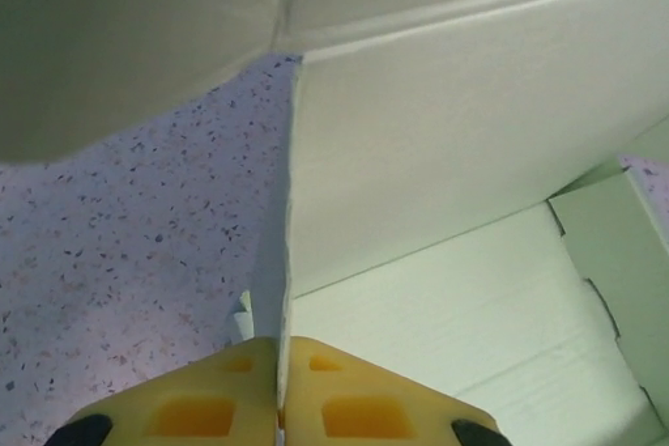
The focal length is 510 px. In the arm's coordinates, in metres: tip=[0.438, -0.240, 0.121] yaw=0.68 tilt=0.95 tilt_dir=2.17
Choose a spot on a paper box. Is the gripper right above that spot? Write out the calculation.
Paper box: at (488, 20)
Going straight down, the gripper lands at: (251, 400)
Offset right in the image ≈ 0.027 m
Offset up in the image ≈ 0.044 m
Image right, in the arm's axes = (cos(yaw), sin(yaw)) = (cos(0.68), sin(0.68)) = (0.778, 0.629)
Image up, in the arm's axes = (-sin(yaw), cos(yaw)) = (-0.629, 0.778)
Move = offset right × image right + offset up × image up = 0.027 × (0.778, 0.629) + 0.044 × (-0.629, 0.778) = (-0.007, 0.051) m
Target = tip + move = (0.438, -0.240) + (-0.007, 0.051) = (0.431, -0.189) m
Length of the move = √((-0.007)² + 0.051²) = 0.051 m
Lined up (within 0.02 m)? 0.051 ≥ 0.02, so no
